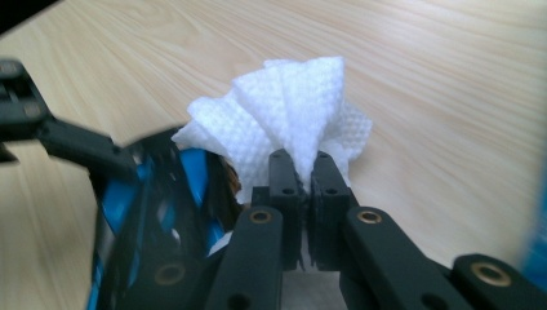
[request] How much is the distance from the surface at 387,94 to the surface at 434,191, in inches?
[reply] About 2.4 inches.
[request] Along the viewing direction, how far away is the surface at 387,94, in inches?
[reply] About 6.2 inches.
[request] Using depth, how far is the surface at 27,182 from the surface at 416,213, in inches?
[reply] About 9.7 inches.
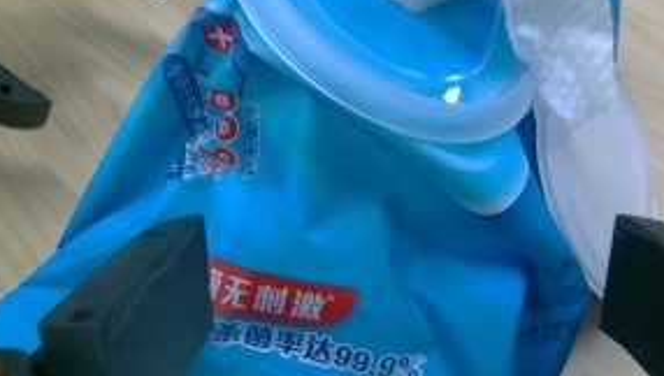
[request] How much is the distance from the surface at 495,200 to the surface at 233,191, in inches?
[reply] About 2.4 inches.
[request] Along the viewing direction, how far away is the surface at 100,249, in inches?
[reply] About 4.2 inches.
[request] Using depth, how far is the surface at 439,284 from the surface at 481,233, in inches?
[reply] About 0.6 inches.
